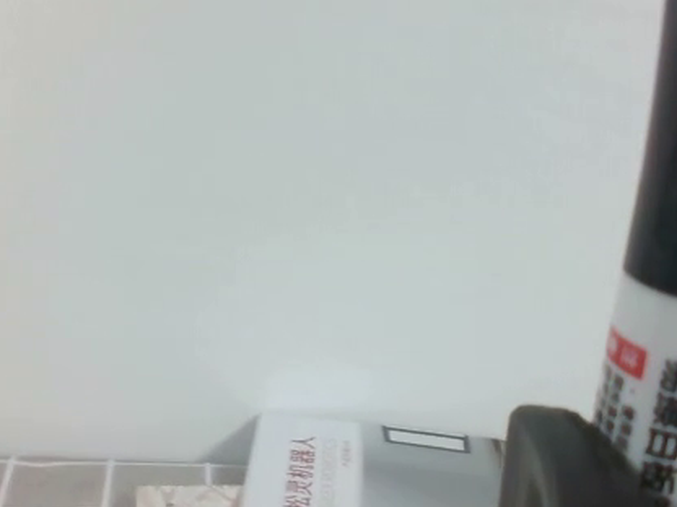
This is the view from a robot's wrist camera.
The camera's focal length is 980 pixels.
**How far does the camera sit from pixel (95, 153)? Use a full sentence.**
Seen from the camera, pixel (95, 153) lies at a depth of 41.4 cm.

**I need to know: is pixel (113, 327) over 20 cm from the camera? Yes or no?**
Yes

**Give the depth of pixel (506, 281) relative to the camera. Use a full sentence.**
The camera is separated from pixel (506, 281) by 46.0 cm.

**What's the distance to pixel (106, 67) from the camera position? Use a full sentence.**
Along the camera's viewing axis, pixel (106, 67) is 39.9 cm out.

